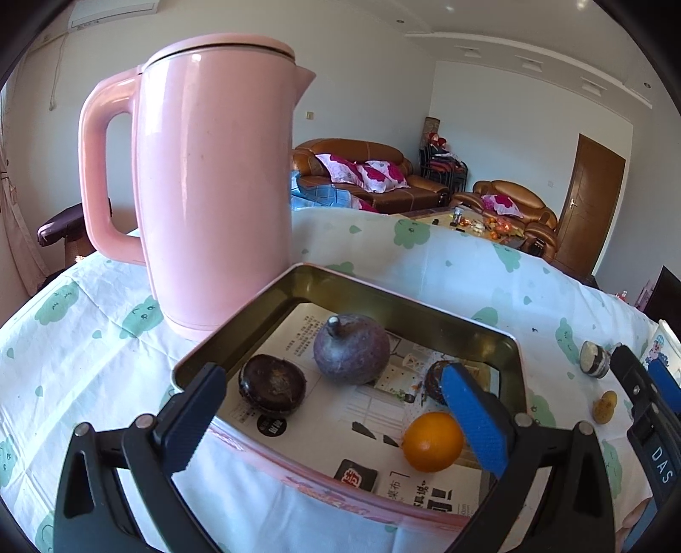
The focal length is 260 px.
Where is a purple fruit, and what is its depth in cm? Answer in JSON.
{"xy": [351, 355], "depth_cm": 15.4}
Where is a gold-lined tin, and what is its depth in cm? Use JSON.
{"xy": [409, 304], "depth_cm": 20.1}
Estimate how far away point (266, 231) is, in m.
0.185
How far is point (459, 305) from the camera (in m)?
0.270
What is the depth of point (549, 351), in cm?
22.3
